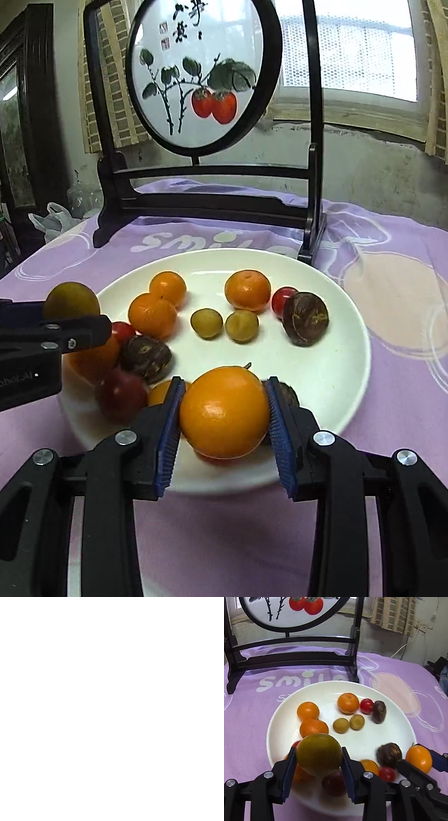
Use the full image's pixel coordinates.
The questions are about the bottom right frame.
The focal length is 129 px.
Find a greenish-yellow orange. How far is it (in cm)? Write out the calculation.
Pixel: (318, 757)
Endpoints: (297, 759), (342, 751)
Size in the image = sqrt((342 - 297)**2 + (759 - 751)**2) = 46 px
Physical size ~ 3.7 cm
Distance = focal length * physical size / size in the image = 129 * 3.7 / 46 = 10.4 cm
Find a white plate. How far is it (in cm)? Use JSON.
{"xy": [403, 728], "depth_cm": 21.0}
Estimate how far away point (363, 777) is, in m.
0.073
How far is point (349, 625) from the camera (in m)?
0.719
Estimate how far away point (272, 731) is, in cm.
19.2
